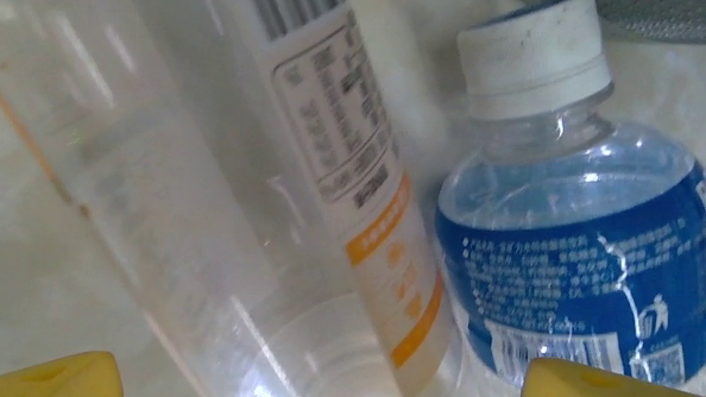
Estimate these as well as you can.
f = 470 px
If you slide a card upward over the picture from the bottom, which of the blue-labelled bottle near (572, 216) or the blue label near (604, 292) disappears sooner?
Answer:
the blue label
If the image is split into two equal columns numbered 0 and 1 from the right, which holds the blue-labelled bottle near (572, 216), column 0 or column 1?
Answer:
column 0
